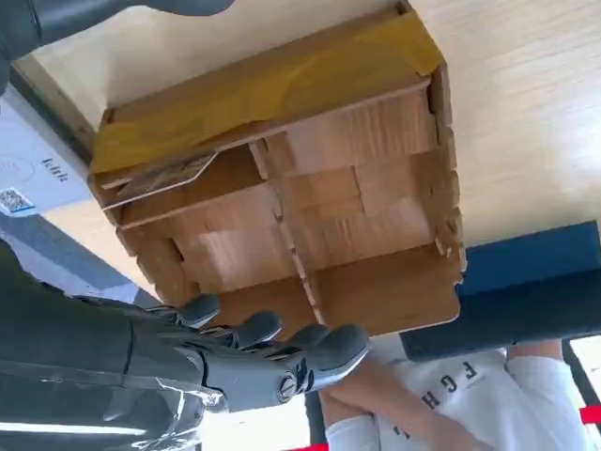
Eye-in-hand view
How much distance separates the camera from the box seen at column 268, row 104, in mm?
approximately 222 millimeters
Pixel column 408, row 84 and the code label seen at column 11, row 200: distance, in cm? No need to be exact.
approximately 28 centimeters
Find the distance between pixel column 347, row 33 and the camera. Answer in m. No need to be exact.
approximately 0.24 meters
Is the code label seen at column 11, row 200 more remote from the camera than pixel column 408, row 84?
yes
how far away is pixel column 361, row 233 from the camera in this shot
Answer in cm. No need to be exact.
approximately 30 centimeters
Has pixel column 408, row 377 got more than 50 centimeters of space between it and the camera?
yes
